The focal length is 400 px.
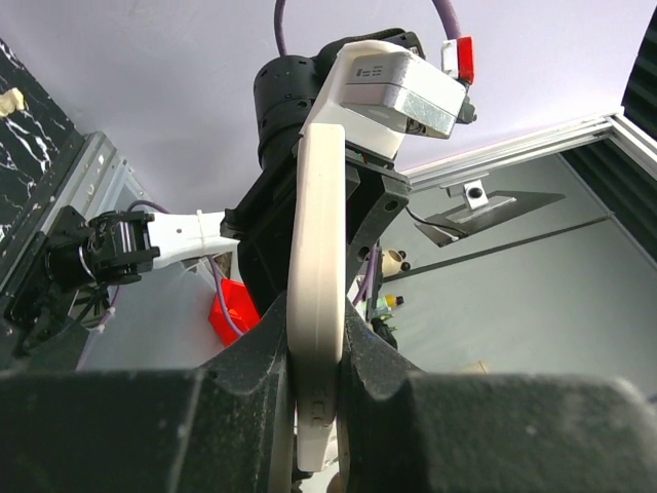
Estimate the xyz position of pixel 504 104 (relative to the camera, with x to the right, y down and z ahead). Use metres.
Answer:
(0.339, -0.269, 0.737)

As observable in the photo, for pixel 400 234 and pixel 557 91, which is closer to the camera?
pixel 557 91

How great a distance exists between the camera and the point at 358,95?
0.18 meters

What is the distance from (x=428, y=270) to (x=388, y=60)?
10.039 ft

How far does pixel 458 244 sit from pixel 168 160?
278.9cm

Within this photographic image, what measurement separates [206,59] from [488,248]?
9.543 ft

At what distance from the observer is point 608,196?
2978 millimetres

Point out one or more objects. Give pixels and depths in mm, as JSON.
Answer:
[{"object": "cream case", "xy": [318, 236], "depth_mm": 95}]

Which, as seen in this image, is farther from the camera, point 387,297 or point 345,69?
point 387,297

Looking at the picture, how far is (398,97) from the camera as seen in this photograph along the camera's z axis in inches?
6.54

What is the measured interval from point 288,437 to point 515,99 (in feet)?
2.63

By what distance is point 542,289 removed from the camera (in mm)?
2825

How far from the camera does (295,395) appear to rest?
0.10 meters

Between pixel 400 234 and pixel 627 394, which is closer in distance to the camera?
pixel 627 394

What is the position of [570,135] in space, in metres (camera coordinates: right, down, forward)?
(0.485, -0.223, 0.773)

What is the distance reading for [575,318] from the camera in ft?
8.71

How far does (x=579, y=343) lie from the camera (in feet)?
8.39

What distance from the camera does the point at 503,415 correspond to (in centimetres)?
3.2
